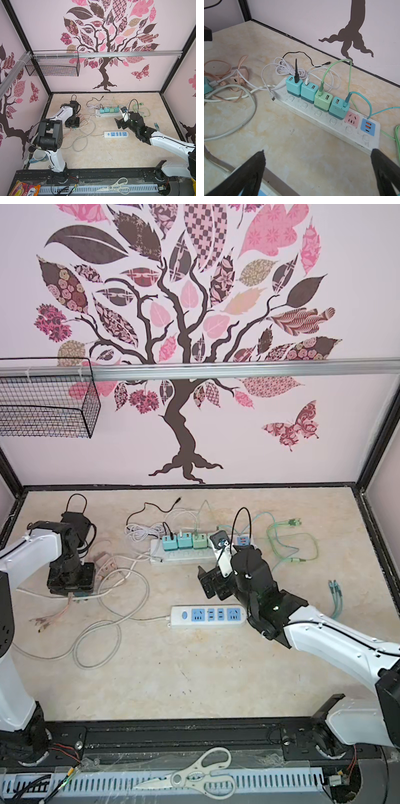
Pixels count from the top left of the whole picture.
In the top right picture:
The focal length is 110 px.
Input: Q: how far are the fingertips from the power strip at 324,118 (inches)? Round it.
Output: 7 inches
